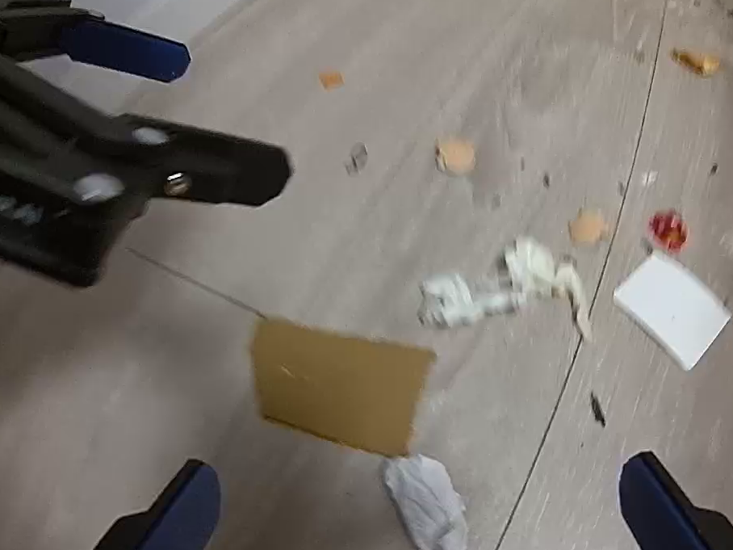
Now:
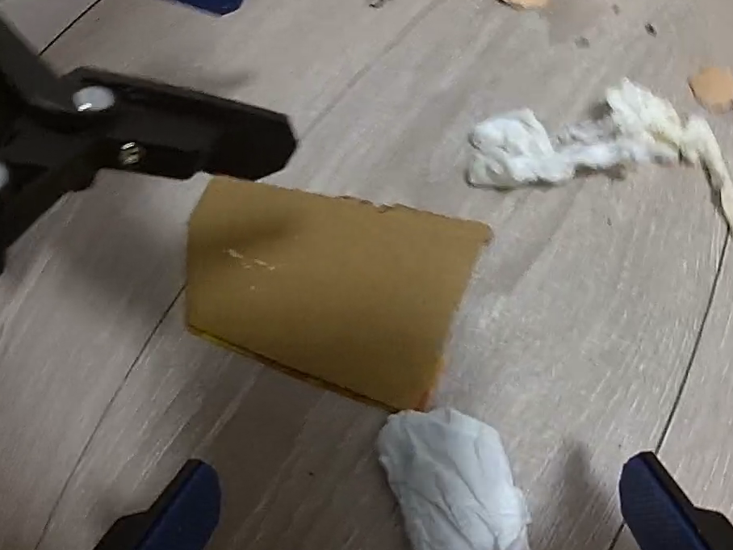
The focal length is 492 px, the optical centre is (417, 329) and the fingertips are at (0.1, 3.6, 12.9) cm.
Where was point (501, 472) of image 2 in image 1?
[448, 485]
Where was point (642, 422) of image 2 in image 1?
[522, 455]
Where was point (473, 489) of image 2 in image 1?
[435, 494]
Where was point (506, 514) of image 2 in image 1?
[452, 506]
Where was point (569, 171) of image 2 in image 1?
[480, 315]
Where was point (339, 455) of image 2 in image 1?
[362, 482]
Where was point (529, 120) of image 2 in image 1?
[456, 279]
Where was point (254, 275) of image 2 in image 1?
[298, 382]
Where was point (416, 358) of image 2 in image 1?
[397, 427]
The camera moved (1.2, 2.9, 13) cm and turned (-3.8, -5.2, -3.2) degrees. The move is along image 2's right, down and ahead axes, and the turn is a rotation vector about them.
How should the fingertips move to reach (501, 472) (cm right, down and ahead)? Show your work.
Same point in image 1: (448, 485)
Lens distortion: too large to triangulate
Depth: about 12.0 cm
Right of the camera = (x - centre x) * depth / focal length = (501 - 417) * 12.0 / 492 = 2.0 cm
Down from the camera = (y - centre y) * depth / focal length = (472 - 329) * 12.0 / 492 = 3.5 cm
From the fingertips = (right, down, depth) - fingertips = (2.0, 3.5, 12.0) - (0.1, 3.6, 12.9) = (1.9, -0.1, -0.9) cm
Between the fingers? maybe
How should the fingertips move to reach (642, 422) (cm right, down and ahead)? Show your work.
Same point in image 1: (522, 455)
Lens distortion: too large to triangulate
Depth: about 13.4 cm
Right of the camera: about 6.7 cm
Down from the camera: about 2.8 cm
From the fingertips = (right, down, depth) - fingertips = (6.7, 2.8, 13.4) - (0.1, 3.6, 12.9) = (6.6, -0.8, 0.5) cm
Between the fingers? no
